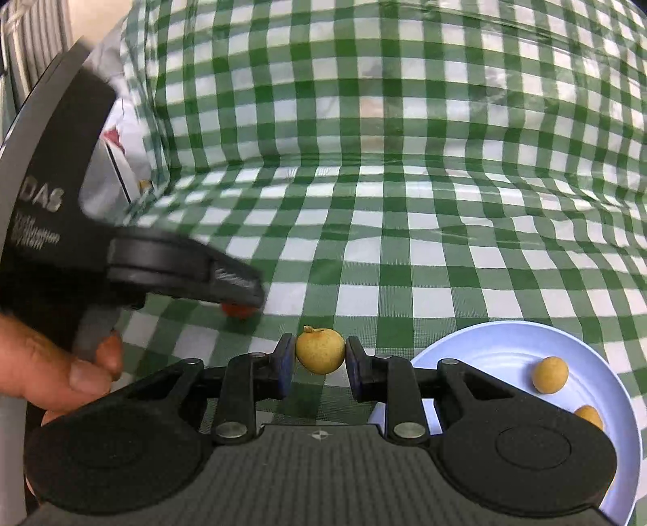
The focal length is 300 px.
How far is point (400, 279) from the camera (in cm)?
25.4
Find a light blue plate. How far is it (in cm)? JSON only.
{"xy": [485, 344], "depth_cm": 18.0}
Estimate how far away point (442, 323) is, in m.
0.22
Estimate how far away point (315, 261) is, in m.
0.28
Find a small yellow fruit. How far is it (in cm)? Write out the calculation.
Location: (320, 350)
Edges: (317, 375), (323, 328)
Size in pixels = √((323 - 317)² + (375 - 328)²) = 47 px
Real size ≈ 2.2 cm
Distance = focal length × real size / size in pixels = 300 × 2.2 / 47 = 14.0 cm
